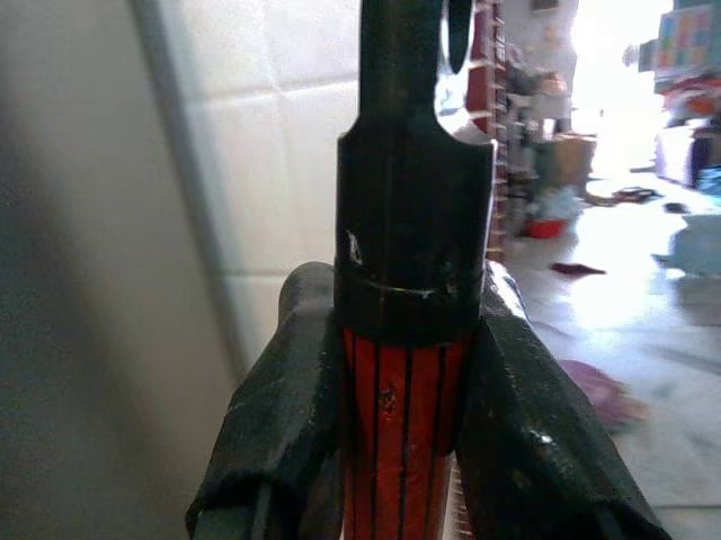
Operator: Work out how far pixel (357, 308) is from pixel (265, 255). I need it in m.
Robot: 0.59 meters.
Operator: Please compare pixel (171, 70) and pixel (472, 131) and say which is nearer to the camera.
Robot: Pixel (472, 131).
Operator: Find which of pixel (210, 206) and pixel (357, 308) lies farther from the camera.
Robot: Pixel (210, 206).
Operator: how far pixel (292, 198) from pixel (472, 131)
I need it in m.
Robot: 0.54 meters.
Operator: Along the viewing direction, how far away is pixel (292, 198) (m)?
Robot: 0.59 meters.
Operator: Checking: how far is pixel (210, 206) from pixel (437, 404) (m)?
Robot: 0.60 meters.
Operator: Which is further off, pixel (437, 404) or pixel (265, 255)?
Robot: Pixel (265, 255).
